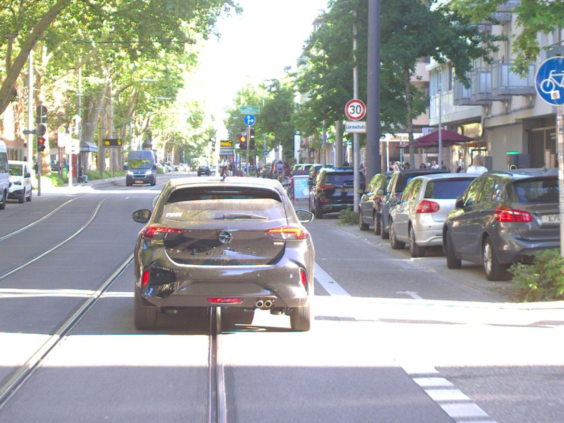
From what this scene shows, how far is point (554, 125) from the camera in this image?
50210 mm

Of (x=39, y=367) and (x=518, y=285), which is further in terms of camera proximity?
(x=518, y=285)

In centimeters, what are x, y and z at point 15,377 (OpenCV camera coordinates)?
(-197, 122, 1098)

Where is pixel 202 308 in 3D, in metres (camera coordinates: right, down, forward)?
(-0.70, 0.85, 13.09)

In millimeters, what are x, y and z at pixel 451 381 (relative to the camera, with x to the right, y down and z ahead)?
(1244, 1244, 10993)

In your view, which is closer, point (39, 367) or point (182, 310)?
point (39, 367)

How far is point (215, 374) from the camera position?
1116 centimetres

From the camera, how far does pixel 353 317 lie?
15660mm

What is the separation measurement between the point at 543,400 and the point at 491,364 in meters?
1.76

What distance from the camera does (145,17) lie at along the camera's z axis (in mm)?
73342

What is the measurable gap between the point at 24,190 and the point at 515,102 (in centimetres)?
1874

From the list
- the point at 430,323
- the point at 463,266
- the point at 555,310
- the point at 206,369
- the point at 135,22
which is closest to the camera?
the point at 206,369

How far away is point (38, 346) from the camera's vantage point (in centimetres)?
1287

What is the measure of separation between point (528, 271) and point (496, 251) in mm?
2801

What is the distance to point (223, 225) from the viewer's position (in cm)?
1324

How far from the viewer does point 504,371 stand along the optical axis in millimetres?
11495

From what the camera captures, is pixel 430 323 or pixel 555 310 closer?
pixel 430 323

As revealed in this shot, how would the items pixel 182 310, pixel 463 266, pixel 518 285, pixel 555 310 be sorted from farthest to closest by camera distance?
pixel 463 266, pixel 518 285, pixel 555 310, pixel 182 310

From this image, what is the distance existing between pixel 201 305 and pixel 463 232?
11.3m

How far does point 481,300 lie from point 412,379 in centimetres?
734

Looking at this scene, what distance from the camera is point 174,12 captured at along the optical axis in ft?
218

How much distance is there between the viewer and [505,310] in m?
17.1

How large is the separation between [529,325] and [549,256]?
13.5 feet
